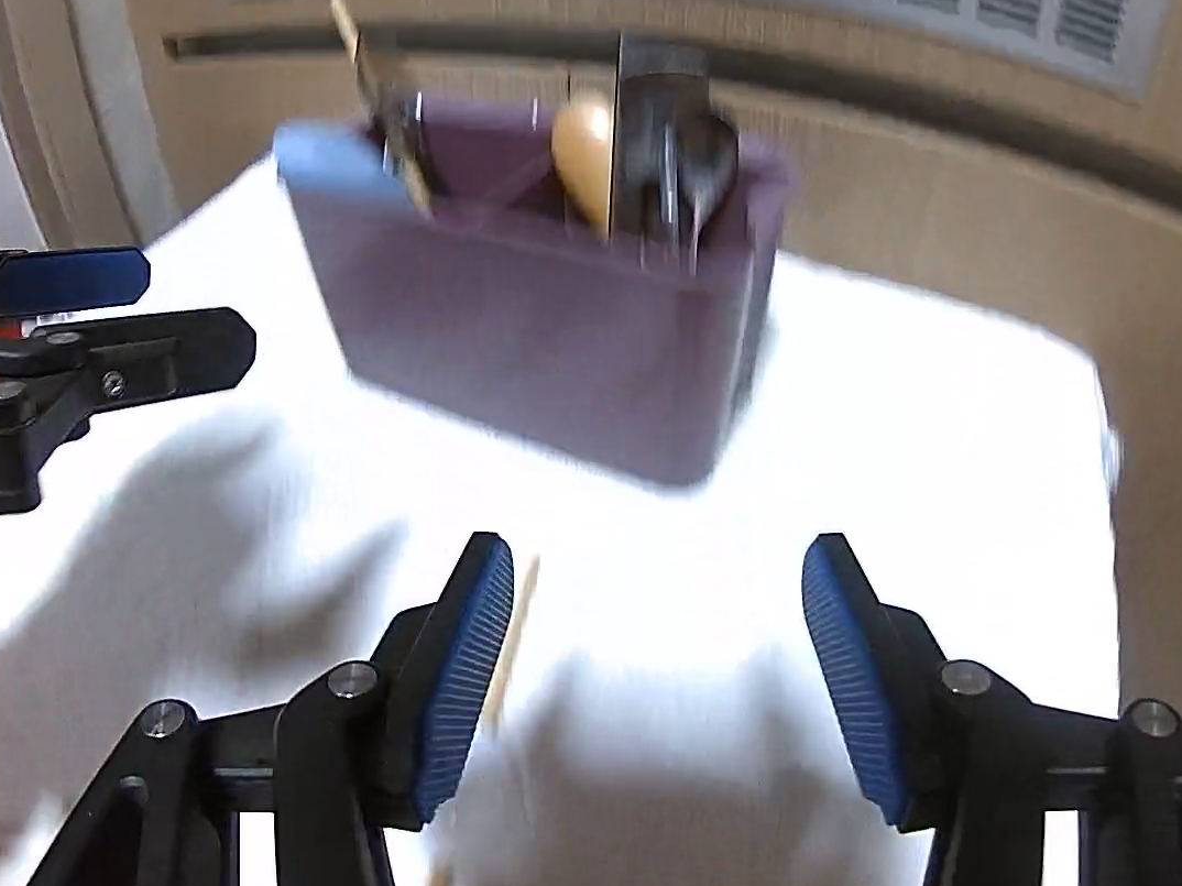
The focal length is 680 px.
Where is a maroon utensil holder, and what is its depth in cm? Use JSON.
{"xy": [492, 312], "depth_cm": 22.1}
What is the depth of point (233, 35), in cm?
42.3
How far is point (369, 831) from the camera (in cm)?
5.1
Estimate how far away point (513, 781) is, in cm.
17.1
